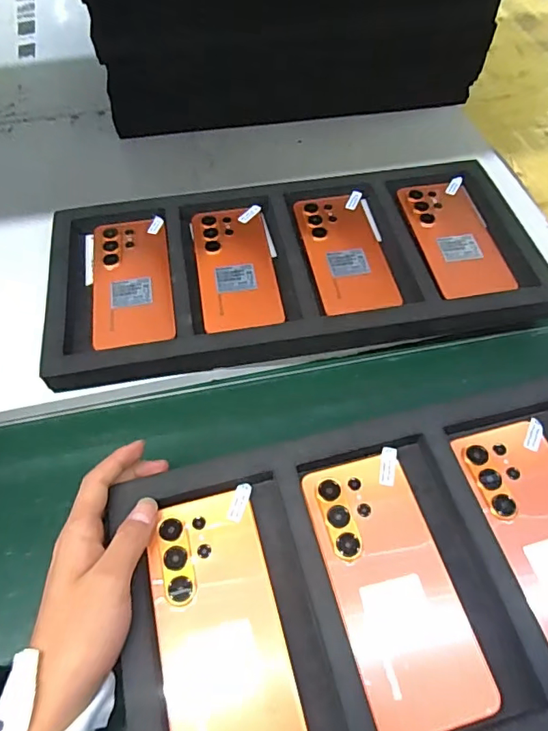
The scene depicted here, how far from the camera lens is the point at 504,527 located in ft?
1.15

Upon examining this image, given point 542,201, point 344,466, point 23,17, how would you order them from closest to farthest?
point 344,466 → point 542,201 → point 23,17

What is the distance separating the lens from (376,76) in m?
0.68

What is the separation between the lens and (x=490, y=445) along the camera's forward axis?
0.38 metres

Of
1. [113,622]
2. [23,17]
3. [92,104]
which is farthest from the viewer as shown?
[23,17]

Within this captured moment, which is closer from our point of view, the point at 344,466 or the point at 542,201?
the point at 344,466

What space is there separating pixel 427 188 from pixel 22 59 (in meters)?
0.66

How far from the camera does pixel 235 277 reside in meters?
0.50

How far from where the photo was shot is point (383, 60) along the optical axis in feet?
2.20

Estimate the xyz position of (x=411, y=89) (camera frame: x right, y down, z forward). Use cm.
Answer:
(18.7, -37.7, 68.9)

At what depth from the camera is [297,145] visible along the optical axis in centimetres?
66.3

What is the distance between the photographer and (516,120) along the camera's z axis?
713 millimetres

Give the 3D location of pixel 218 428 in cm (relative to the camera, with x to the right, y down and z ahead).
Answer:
(-5.0, 5.7, 44.7)

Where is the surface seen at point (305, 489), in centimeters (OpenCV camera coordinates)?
(2.3, 9.1, 36.2)

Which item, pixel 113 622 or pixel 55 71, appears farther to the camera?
pixel 55 71

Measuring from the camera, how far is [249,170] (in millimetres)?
632

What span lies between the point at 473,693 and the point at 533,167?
604 millimetres

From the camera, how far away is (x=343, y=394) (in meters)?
0.46

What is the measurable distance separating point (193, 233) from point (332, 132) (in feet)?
0.91

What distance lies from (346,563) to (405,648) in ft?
0.20

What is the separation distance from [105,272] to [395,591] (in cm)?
39.3

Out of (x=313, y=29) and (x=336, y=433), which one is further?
(x=313, y=29)

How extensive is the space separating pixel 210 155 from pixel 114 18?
0.17 meters
